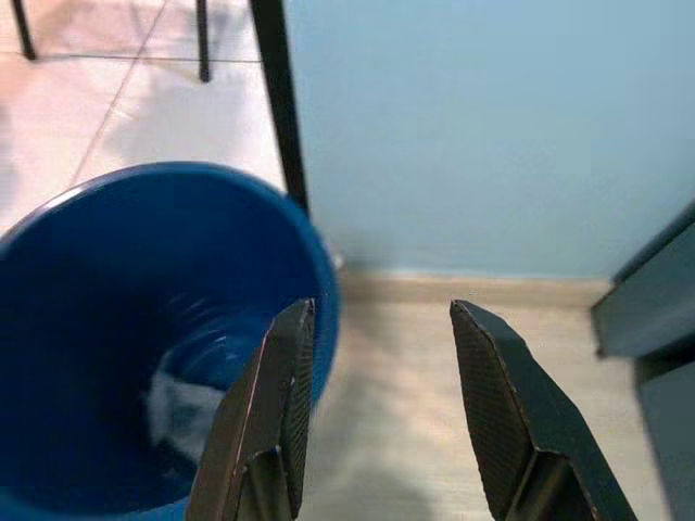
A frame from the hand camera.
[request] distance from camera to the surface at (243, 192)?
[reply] 16.4in
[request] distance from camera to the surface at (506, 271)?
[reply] 24.1in
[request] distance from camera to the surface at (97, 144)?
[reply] 33.5in
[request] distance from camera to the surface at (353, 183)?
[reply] 18.6in
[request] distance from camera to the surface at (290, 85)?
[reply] 14.5in
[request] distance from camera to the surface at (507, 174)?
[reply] 17.5in
